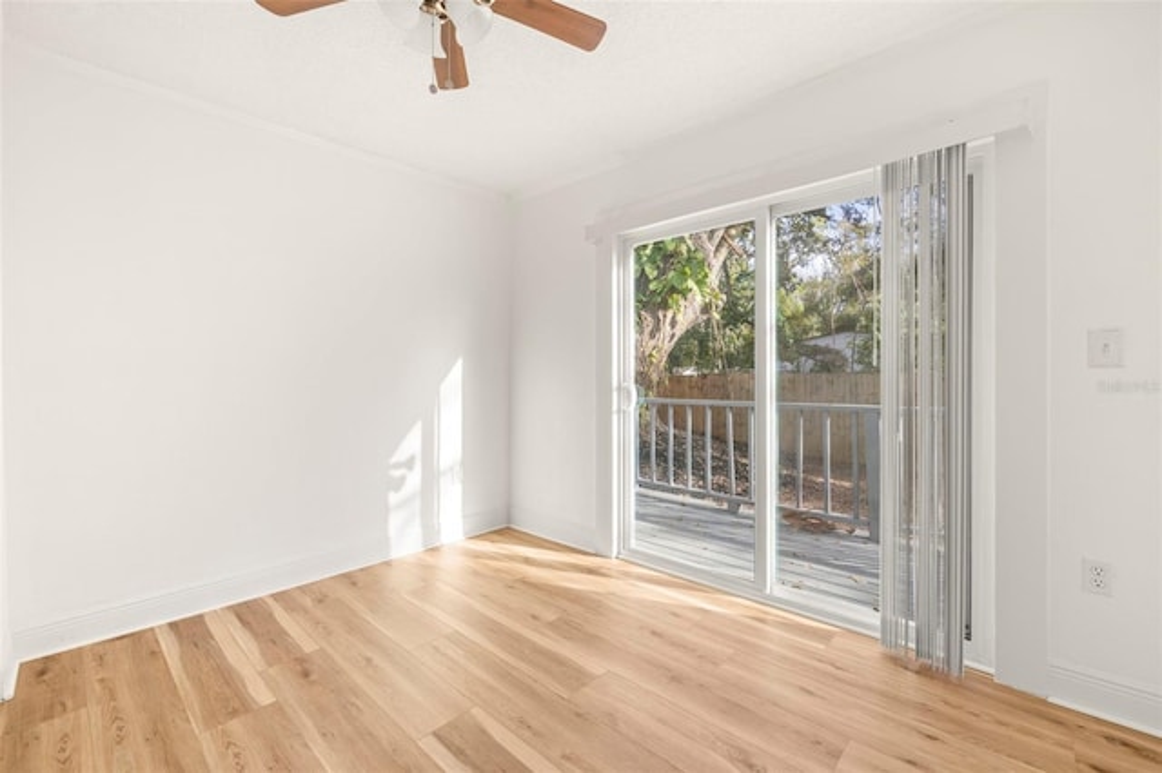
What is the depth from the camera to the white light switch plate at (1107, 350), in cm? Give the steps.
Edge pixels: (1105, 328), (1105, 368)
Actual span across the line of sight ~ 13.2 cm
Span in the image = 368 - 328 = 40 px
Focal length ~ 550 px
Distance = focal length * actual span / span in the image = 550 * 13.2 / 40 = 181.5 cm
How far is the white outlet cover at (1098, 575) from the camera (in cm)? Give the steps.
Edge pixels: (1096, 560), (1096, 594)
Actual span across the line of sight ~ 11.3 cm
Span in the image = 594 - 560 = 34 px
Distance = focal length * actual span / span in the image = 550 * 11.3 / 34 = 182.8 cm
